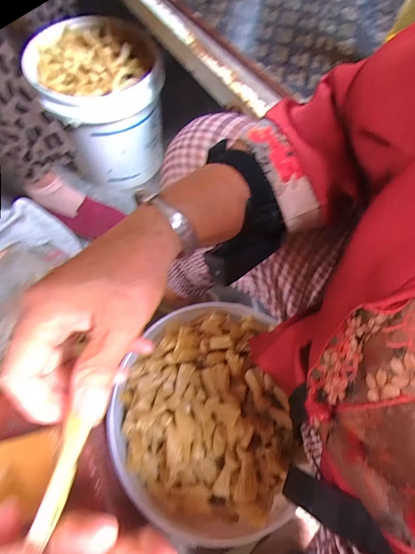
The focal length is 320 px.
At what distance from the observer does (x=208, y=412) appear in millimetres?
381

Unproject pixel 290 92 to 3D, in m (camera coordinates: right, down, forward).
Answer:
(0.113, -0.250, 0.435)

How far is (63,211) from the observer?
2.258ft

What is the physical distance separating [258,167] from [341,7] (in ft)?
1.712

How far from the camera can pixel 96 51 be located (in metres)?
0.612

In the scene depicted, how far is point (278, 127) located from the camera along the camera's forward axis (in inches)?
9.13

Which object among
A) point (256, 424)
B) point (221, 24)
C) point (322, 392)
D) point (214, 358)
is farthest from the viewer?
point (221, 24)

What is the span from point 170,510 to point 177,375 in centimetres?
14.3

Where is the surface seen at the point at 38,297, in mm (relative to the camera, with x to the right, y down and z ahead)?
(-85, 10, 161)

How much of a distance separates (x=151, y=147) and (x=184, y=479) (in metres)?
0.657

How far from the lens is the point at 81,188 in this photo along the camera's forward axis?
782 millimetres

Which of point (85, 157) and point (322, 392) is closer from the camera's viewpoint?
point (322, 392)

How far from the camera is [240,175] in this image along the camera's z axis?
0.221 meters

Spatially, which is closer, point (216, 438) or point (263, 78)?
point (216, 438)

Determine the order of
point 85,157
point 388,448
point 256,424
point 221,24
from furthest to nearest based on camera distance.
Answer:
1. point 85,157
2. point 221,24
3. point 256,424
4. point 388,448

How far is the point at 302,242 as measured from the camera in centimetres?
31.5

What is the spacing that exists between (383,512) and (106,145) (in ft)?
2.299

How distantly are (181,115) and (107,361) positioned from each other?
0.804 m

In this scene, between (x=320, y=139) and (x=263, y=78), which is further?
(x=263, y=78)

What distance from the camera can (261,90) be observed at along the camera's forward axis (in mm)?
433

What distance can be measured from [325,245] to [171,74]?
1.933 feet

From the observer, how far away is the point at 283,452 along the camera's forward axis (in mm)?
378

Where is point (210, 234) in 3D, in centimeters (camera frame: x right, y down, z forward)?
(0.2, -2.9, 21.8)
